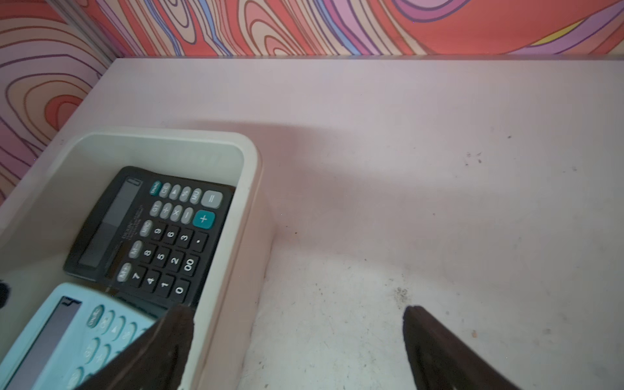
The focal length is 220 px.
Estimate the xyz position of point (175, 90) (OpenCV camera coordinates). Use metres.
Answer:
(-0.269, -0.209, 0.470)

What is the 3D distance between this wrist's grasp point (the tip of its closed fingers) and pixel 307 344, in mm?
179

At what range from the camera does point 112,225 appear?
247mm

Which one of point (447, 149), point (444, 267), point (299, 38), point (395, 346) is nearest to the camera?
point (395, 346)

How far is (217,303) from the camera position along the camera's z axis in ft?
0.472

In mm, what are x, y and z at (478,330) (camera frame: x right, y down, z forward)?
(177, 126, 217)

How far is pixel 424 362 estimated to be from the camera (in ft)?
0.268

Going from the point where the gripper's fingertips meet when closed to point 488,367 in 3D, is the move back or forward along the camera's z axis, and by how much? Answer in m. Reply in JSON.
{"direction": "back", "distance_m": 0.034}

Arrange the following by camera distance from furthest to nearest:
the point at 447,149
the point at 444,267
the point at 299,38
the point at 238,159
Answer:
the point at 299,38 → the point at 447,149 → the point at 444,267 → the point at 238,159

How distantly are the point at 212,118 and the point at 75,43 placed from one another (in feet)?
1.454

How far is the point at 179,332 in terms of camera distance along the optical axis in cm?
8.5

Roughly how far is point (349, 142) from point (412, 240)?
16.0 cm

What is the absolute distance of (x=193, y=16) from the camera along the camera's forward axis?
0.464 meters

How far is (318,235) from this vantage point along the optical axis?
28.8 centimetres

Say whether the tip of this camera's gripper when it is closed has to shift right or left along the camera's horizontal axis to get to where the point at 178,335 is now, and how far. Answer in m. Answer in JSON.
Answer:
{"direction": "left", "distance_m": 0.048}

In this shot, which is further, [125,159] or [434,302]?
[125,159]

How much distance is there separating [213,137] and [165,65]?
1.526ft

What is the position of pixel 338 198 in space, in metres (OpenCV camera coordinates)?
(0.051, 0.005, 0.303)

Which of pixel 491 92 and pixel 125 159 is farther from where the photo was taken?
pixel 491 92

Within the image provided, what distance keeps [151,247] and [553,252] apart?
1.418ft

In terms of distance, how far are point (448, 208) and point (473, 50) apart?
306mm

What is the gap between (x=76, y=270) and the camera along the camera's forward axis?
230mm

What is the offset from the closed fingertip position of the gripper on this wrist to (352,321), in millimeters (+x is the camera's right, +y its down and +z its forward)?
(56, 81, 147)

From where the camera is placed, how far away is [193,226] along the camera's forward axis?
0.803 feet

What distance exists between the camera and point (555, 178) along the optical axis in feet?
0.870

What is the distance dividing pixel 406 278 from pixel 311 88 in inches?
12.82

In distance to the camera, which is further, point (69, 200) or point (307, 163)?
point (307, 163)
